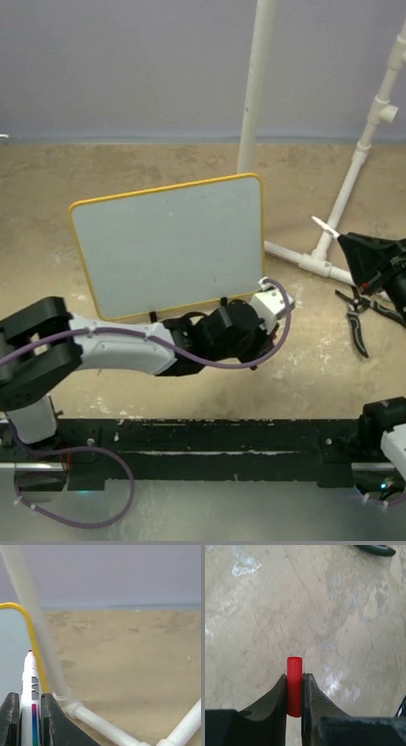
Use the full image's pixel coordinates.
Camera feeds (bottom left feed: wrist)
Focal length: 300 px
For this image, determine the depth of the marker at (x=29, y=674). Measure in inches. 6.9 in
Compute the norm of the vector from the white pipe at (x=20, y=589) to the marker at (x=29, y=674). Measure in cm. 22.2 cm
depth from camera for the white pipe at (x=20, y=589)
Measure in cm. 37.0 cm
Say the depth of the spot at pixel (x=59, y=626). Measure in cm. 74.4 cm
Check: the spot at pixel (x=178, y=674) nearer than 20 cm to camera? no
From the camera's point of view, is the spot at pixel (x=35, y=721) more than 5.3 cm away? yes
